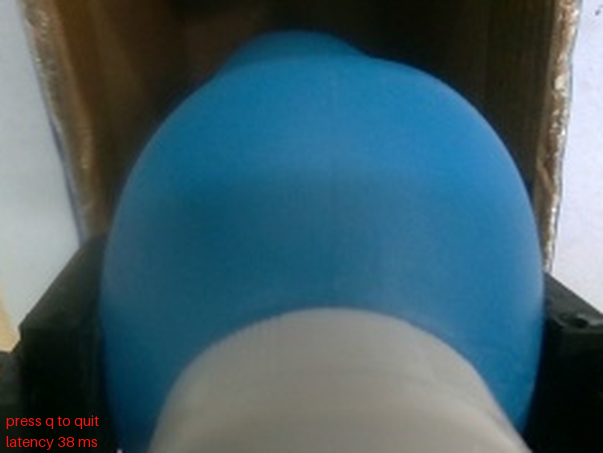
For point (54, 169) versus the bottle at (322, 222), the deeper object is point (54, 169).
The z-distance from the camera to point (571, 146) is 0.280 meters.
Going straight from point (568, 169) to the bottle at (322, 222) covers 0.250 meters.
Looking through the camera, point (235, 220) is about 0.070 meters away.
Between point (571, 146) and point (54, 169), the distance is 0.256 meters.
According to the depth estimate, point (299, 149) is 0.072 meters from the camera.
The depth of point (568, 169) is 0.284 meters.
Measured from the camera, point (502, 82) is 0.126 meters away.
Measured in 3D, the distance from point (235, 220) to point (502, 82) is 0.081 meters.
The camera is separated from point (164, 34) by 0.212 meters.
